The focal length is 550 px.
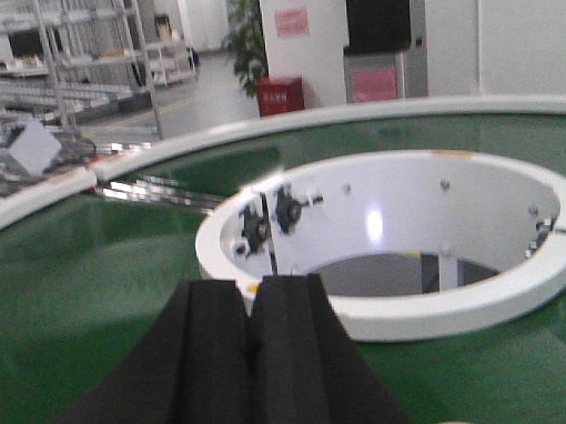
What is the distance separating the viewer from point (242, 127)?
1600 millimetres

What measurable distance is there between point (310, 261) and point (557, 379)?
647mm

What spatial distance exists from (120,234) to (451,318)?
632mm

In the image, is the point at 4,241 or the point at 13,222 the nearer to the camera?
the point at 4,241

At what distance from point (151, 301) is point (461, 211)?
2.132 feet

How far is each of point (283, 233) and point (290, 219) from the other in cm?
3.6

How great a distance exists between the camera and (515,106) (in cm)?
150.0

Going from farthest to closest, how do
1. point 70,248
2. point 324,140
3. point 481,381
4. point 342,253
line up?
1. point 324,140
2. point 342,253
3. point 70,248
4. point 481,381

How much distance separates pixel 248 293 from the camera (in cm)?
69.1

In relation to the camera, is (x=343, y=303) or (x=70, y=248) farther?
(x=70, y=248)

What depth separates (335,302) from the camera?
25.80 inches

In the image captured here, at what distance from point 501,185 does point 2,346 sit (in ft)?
2.80

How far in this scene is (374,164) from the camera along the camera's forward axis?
1.16 m

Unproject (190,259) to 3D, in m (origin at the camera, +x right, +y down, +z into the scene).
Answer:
(-0.151, 0.077, 0.891)

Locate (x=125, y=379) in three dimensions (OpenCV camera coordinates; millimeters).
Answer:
(-25, 27, 88)

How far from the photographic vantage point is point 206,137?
1550 millimetres

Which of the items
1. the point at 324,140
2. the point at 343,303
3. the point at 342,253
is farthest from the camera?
the point at 324,140

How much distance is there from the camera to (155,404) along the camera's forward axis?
81 millimetres

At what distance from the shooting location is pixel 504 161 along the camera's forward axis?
103.5cm

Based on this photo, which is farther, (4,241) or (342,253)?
(342,253)

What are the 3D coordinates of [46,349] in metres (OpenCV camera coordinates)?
(-0.303, 0.175, 0.699)

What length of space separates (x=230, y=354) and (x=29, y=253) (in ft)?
3.27

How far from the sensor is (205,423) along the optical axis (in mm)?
84
